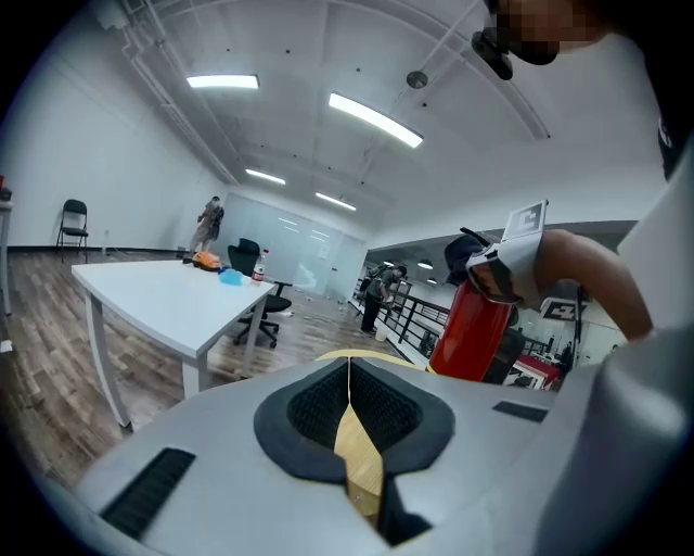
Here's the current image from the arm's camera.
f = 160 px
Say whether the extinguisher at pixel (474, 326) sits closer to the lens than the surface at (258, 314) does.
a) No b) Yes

b

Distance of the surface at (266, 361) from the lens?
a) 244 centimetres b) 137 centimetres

b

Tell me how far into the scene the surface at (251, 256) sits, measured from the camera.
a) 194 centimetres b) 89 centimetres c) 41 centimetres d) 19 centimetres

a

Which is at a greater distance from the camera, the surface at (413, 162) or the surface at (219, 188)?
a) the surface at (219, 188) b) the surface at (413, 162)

a

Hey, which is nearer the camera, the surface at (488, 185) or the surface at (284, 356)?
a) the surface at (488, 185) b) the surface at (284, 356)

b

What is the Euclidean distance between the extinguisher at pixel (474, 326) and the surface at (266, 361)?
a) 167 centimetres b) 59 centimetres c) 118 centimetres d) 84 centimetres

a

